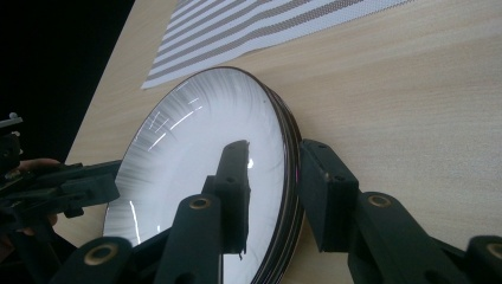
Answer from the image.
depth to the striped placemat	13.7 in.
